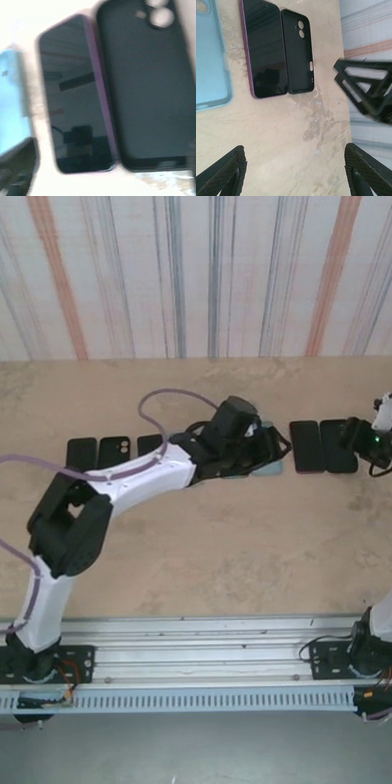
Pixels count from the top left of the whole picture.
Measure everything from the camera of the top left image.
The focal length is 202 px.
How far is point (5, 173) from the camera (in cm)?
7.4
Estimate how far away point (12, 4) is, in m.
0.26
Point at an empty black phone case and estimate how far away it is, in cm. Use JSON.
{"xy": [151, 78], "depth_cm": 16.3}
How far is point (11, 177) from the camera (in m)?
0.08
